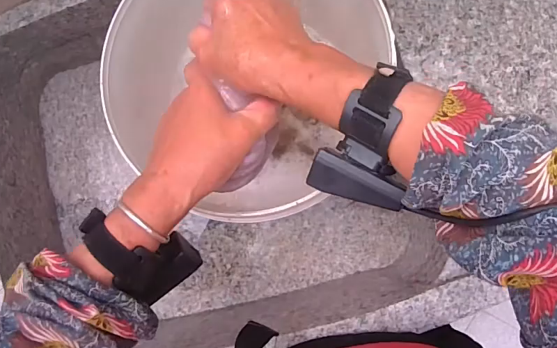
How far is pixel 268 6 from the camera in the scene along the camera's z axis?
301 millimetres

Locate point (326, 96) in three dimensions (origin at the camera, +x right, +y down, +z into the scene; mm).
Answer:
(30, -49, 269)

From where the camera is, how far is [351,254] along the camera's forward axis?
0.670 meters

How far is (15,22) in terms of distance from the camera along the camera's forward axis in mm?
503

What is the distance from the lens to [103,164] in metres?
0.698

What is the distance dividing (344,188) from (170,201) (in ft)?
0.398

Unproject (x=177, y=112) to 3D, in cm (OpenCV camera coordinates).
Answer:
(-7.8, -4.6, 32.1)

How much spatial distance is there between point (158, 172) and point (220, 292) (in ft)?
1.397

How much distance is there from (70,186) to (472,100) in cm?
67.4

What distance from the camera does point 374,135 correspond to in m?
0.256

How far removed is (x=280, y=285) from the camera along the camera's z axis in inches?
26.53

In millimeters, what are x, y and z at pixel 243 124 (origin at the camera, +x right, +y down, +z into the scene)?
(-25, -35, 309)

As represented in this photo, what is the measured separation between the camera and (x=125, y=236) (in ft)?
0.918

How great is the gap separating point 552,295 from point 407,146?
0.126 m

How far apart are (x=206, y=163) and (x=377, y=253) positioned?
44.2 cm

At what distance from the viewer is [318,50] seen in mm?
287

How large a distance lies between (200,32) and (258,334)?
266 millimetres

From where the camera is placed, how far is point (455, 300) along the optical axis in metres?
0.463
